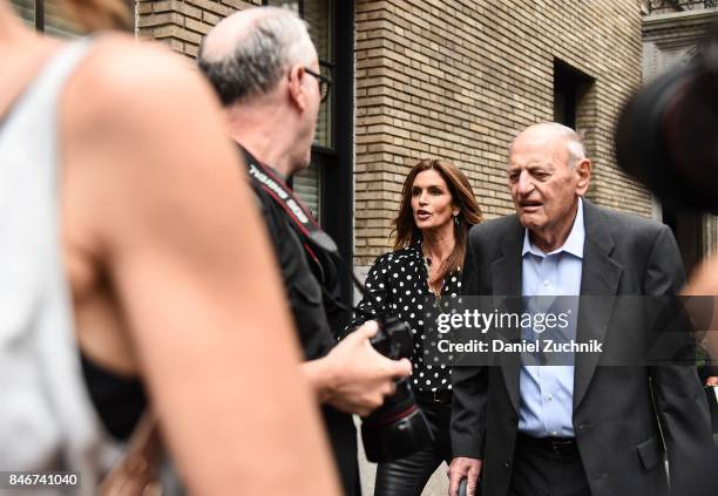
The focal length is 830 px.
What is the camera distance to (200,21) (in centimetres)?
517

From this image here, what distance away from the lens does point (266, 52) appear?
1.98 meters

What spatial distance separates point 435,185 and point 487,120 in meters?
3.64

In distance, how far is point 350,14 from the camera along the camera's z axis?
6973 mm

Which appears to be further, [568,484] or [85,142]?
[568,484]

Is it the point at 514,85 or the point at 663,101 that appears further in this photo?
the point at 514,85

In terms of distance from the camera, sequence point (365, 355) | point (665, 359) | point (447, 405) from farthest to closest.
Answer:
point (447, 405)
point (665, 359)
point (365, 355)

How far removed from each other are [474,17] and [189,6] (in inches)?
158

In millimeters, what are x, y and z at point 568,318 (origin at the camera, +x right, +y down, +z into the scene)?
(858, 288, 3412)

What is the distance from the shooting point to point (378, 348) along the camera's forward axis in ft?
6.60

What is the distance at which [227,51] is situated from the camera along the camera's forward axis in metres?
1.98

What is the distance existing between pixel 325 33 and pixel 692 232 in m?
11.3

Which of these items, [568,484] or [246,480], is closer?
[246,480]

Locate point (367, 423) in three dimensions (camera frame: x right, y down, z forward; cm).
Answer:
(2, 44, 206)

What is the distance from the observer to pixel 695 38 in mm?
12422

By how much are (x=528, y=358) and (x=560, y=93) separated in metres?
8.67

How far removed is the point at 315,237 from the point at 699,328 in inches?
78.3

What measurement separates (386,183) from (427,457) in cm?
282

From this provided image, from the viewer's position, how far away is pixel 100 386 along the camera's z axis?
74 centimetres

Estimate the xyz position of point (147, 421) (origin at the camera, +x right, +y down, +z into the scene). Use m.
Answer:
(-0.20, 0.16, 0.78)

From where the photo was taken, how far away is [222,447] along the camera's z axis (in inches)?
25.8

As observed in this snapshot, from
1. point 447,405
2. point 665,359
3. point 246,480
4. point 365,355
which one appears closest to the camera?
point 246,480

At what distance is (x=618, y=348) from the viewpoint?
11.1 ft
